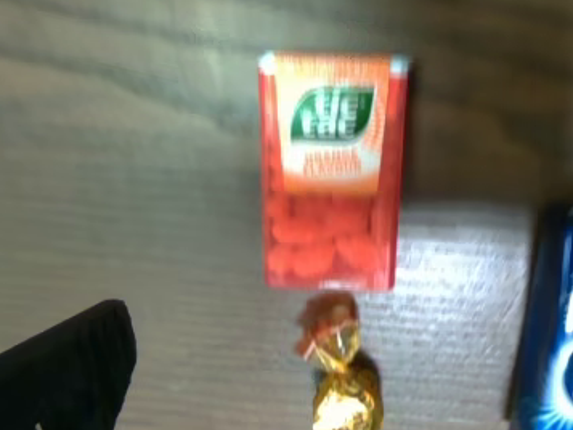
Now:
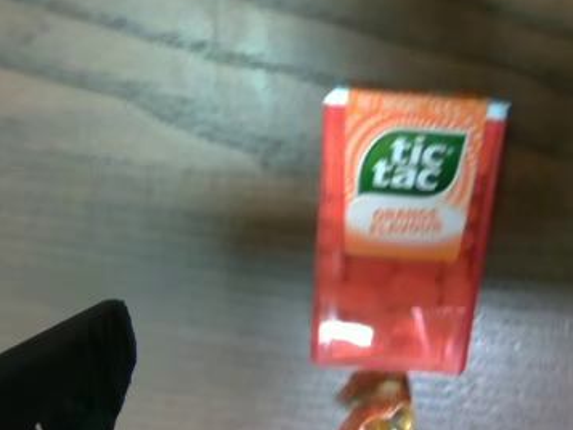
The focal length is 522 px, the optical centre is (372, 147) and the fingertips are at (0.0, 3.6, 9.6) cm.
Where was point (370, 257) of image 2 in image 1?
[306, 195]
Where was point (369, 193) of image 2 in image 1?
[300, 141]
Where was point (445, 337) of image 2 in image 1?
[374, 261]
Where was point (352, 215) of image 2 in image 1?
[288, 161]
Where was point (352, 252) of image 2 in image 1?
[291, 192]
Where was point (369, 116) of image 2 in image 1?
[295, 77]
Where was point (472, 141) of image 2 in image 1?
[380, 92]
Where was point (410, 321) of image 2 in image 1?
[343, 249]
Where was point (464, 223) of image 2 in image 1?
[379, 162]
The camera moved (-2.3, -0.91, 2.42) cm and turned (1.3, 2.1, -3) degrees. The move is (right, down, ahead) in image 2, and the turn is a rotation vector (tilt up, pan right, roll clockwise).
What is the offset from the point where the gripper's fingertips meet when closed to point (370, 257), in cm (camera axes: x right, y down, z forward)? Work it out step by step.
Match in image 1: (306, 195)
Lens distortion: small
Corrected for the turn = (306, 195) rotated by (-1.3, -2.1, 3) degrees = (284, 203)
Shift in x = 284 − 370 = -86 px
Pixels from centre = 284 − 372 = -88 px
Depth = (focal length × move right − pixels from centre × move ahead) / shift = (522 × (-2.3) − (-88) × 2.42) / (-86) = (-1200.6 − (-212.96)) / (-86) = -987.64 / (-86) = 11.5 cm
Right of the camera = (x − centre x) × depth / focal length = (370 − 372) × 11.5 / 522 = 0.0 cm
Down from the camera = (y − centre y) × depth / focal length = (257 − 147) × 11.5 / 522 = 2.4 cm
From the fingertips = (right, down, depth) − fingertips = (0.0, 2.4, 11.5) − (0.0, 3.6, 9.6) = (0.0, -1.2, 1.9) cm
Between the fingers? no
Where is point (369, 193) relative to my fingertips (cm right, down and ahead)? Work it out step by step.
Match in image 1: (300, 141)
Lens distortion: small
Corrected for the turn = (300, 141) rotated by (-1.3, -2.1, 3) degrees = (281, 149)
Shift in x = 281 − 369 = -88 px
Pixels from centre = 281 − 372 = -91 px
Depth = (focal length × move right − pixels from centre × move ahead) / shift = (522 × (-2.3) − (-91) × 2.42) / (-88) = (-1200.6 − (-220.22)) / (-88) = -980.38 / (-88) = 11.1 cm
Right of the camera = (x − centre x) × depth / focal length = (369 − 372) × 11.1 / 522 = -0.1 cm
Down from the camera = (y − centre y) × depth / focal length = (193 − 147) × 11.1 / 522 = 1.0 cm
From the fingertips = (right, down, depth) − fingertips = (-0.1, 1.0, 11.1) − (0.0, 3.6, 9.6) = (-0.1, -2.6, 1.5) cm
Between the fingers? no
